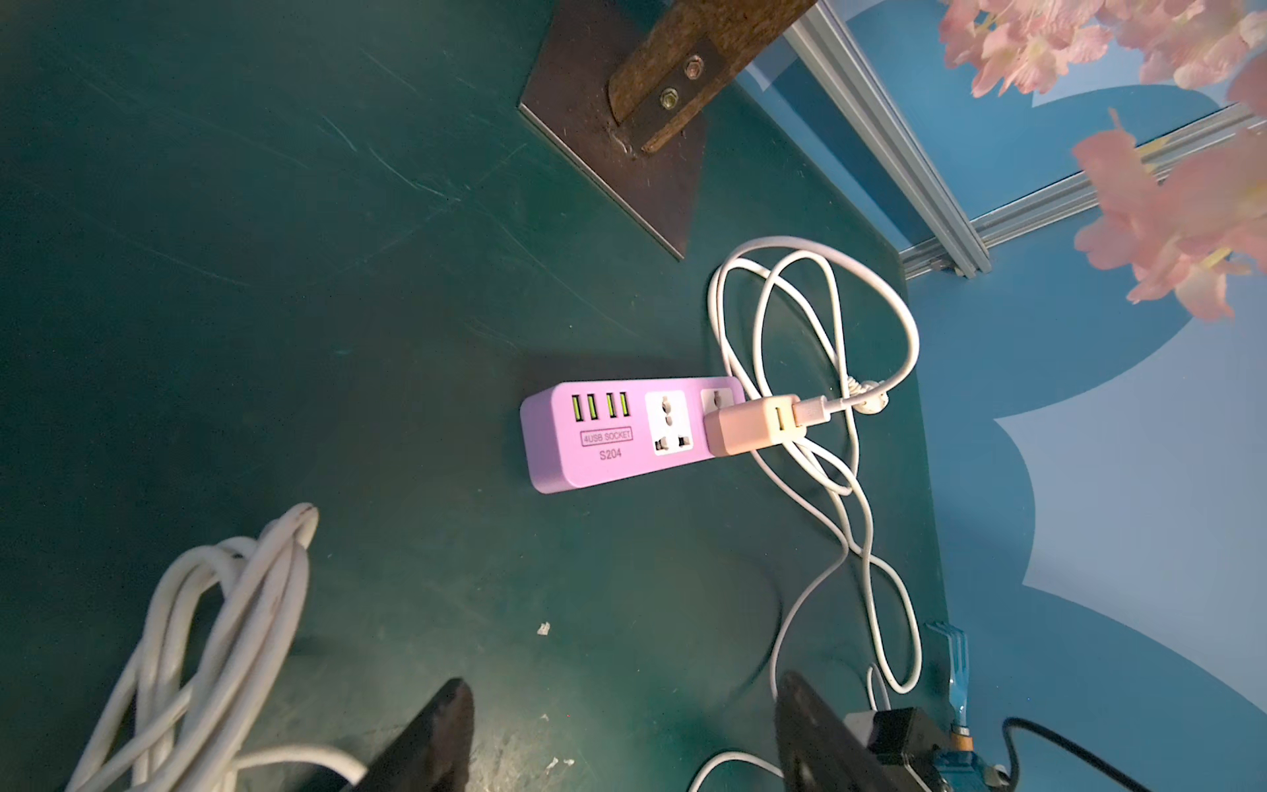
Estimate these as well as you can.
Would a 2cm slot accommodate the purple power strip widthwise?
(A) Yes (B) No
B
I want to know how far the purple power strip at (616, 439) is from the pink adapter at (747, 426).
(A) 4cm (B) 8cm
B
